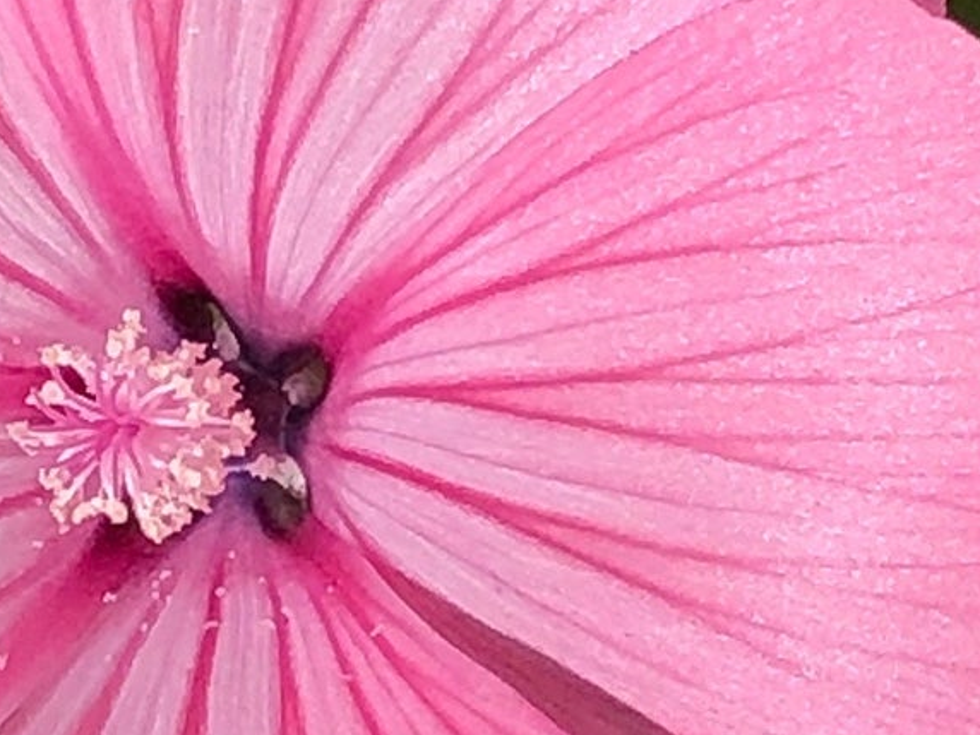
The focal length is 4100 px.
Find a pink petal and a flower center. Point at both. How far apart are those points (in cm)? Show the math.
Pink petal: pixel (802, 463), depth: about 15.1 cm
Flower center: pixel (173, 422), depth: about 16.7 cm
Gap across the image: about 2.4 cm
Depth gap = 16.7 - 15.1 = 1.6 cm
Total distance = sqrt(gap across the image^2 + depth gap^2) = sqrt(2.4^2 + 1.6^2) = 2.9 cm
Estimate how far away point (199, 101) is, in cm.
16.1
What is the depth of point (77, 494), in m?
0.169
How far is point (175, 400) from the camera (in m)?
0.167
